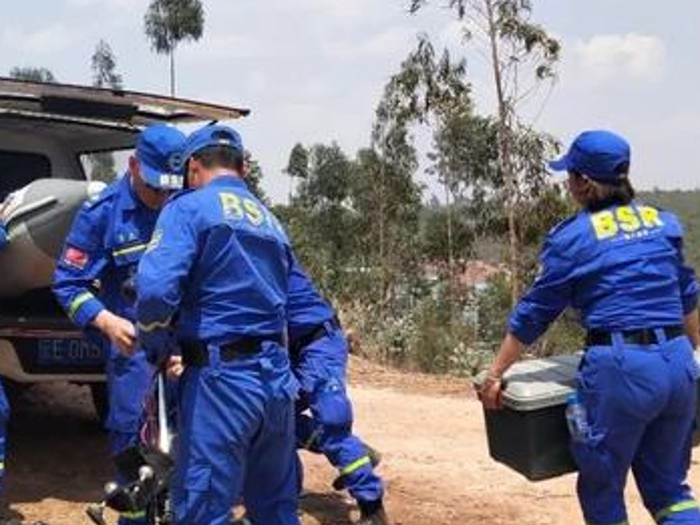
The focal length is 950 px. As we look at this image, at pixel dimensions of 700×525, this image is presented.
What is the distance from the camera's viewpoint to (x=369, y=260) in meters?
28.6

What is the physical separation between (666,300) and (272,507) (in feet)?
5.40

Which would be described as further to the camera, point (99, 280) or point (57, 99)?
point (57, 99)

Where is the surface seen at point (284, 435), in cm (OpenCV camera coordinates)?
(-21, 57, 308)

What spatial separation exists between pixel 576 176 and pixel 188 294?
1.62 m

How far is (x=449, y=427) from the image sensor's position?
7273mm

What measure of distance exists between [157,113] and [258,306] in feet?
8.36

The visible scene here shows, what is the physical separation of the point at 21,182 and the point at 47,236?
1.75 m

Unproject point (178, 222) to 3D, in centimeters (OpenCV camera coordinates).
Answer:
(-54, -13, 298)

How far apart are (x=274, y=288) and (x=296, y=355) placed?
1.58m

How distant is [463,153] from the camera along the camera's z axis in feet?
69.7

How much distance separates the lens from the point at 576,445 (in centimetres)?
371

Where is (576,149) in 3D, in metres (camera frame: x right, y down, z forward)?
(0.86, -0.42, 3.77)

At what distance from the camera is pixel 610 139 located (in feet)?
12.3

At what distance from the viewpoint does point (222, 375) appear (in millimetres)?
2926

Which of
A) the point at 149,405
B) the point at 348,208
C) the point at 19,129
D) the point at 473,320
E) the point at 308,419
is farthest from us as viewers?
the point at 348,208

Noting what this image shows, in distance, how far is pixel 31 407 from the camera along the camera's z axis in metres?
6.72

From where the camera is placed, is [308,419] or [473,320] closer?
[308,419]

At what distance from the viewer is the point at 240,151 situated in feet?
10.7

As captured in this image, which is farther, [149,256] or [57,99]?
[57,99]

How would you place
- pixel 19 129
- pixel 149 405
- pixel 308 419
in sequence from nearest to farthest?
pixel 149 405 < pixel 308 419 < pixel 19 129

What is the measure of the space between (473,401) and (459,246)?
20827 mm

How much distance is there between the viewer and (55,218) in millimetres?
4461
